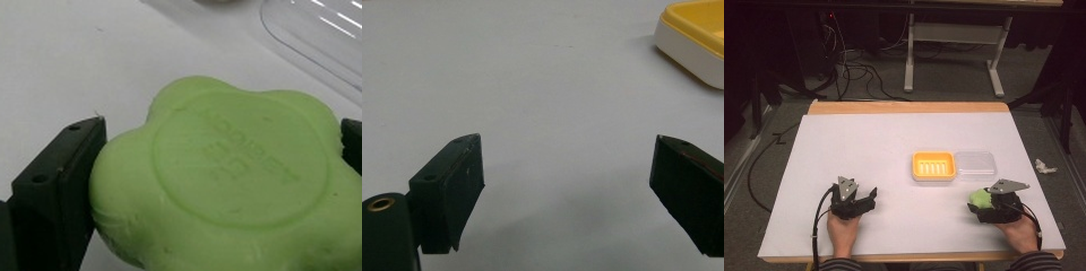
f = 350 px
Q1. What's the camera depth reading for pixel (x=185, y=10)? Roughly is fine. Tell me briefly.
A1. Pixel (x=185, y=10) sits about 18 cm away.

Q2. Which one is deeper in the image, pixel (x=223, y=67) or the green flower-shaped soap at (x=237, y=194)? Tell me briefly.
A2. Farther: pixel (x=223, y=67)

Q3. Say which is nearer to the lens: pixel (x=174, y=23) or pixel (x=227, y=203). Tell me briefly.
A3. Going with pixel (x=227, y=203).

